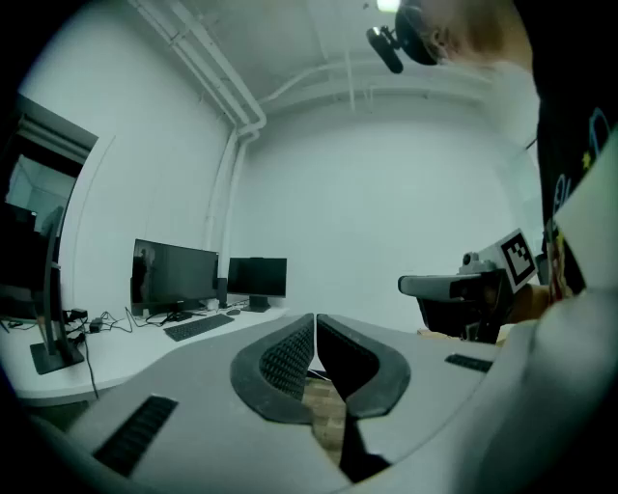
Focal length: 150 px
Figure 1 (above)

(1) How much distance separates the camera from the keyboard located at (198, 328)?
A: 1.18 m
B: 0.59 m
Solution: B
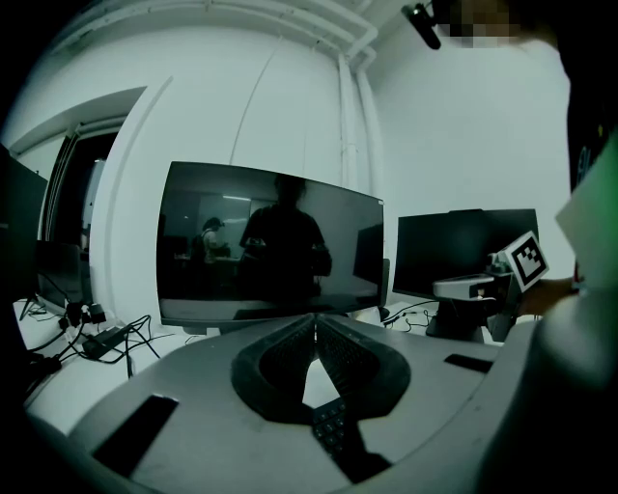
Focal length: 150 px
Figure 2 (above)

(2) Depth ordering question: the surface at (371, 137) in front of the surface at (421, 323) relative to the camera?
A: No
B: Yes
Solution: A
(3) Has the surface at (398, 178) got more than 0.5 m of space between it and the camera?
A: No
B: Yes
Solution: B
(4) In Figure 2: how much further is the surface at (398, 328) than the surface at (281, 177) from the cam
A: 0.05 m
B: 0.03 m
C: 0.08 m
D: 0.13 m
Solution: D
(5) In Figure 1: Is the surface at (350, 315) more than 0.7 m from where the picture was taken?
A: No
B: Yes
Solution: B
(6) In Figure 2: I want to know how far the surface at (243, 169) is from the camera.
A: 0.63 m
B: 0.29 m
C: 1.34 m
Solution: B
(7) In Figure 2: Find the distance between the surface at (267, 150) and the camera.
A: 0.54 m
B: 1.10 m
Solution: A
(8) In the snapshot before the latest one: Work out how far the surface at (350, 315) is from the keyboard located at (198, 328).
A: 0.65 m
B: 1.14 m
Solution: B
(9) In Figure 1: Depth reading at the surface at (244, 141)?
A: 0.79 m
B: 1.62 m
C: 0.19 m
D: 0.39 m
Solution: B
